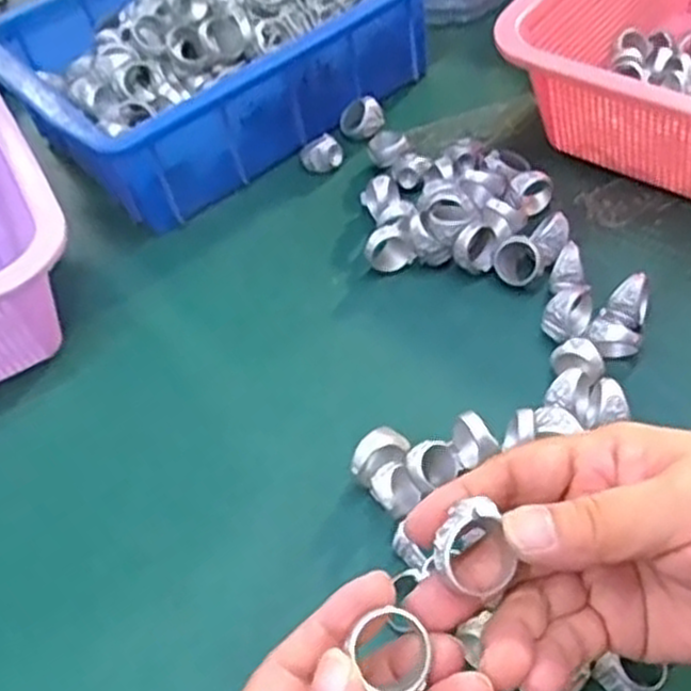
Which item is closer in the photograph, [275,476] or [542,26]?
[275,476]

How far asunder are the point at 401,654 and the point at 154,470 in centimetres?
19.2

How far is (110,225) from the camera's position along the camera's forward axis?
524 millimetres

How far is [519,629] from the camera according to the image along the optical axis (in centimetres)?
23.8

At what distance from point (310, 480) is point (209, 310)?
0.13 m

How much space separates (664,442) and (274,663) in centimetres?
13.7

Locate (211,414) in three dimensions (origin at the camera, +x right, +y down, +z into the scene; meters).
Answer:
(-0.066, 0.035, 0.417)

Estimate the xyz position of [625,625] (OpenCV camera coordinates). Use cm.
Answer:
(9.0, 9.0, 25.3)

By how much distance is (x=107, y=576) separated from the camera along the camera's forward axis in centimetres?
37.7

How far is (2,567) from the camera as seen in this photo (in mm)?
390

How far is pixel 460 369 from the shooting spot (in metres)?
0.40

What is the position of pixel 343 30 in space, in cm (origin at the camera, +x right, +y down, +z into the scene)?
(0.0, -18.7, 50.1)

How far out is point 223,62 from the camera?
20.12 inches

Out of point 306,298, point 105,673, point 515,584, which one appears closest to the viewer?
point 515,584

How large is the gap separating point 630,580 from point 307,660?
0.348 feet

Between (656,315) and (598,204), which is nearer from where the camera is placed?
(656,315)

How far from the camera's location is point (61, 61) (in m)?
0.56

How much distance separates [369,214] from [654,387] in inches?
7.54

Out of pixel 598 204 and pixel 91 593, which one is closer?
pixel 91 593

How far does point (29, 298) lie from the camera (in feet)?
1.31

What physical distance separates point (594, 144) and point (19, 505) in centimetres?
35.6

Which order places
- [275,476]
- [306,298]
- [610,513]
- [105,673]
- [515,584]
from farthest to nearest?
1. [306,298]
2. [275,476]
3. [105,673]
4. [515,584]
5. [610,513]

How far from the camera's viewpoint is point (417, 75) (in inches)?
21.75
